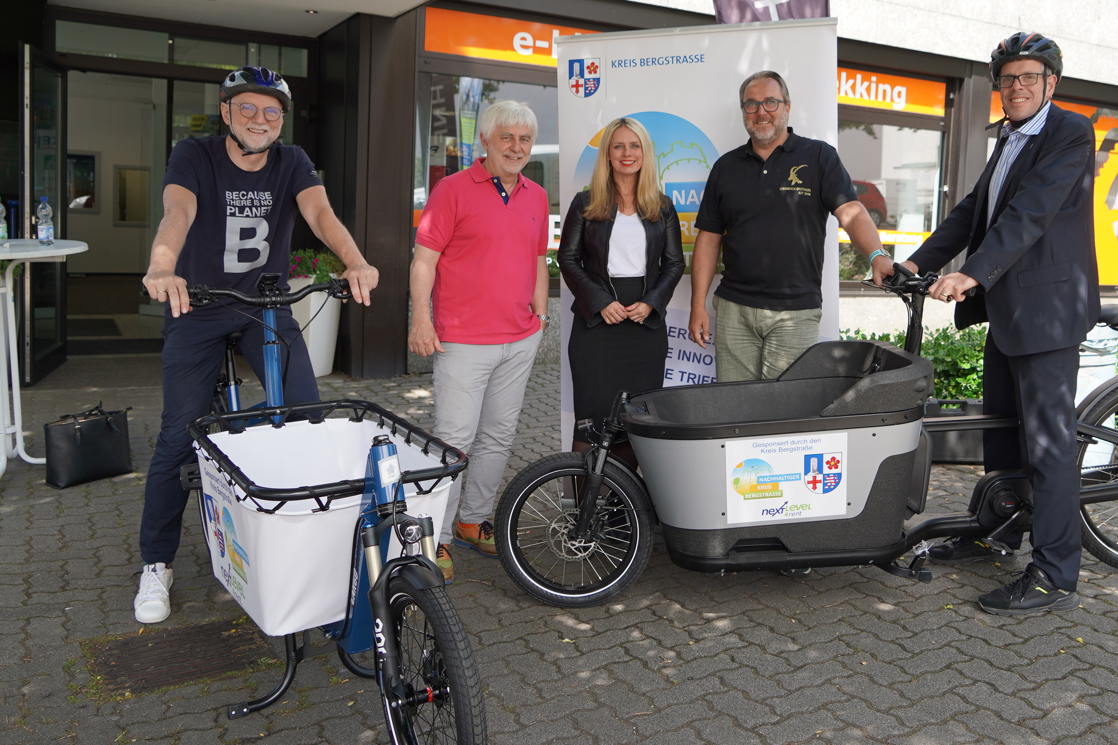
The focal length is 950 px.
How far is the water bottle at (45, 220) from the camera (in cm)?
556.6
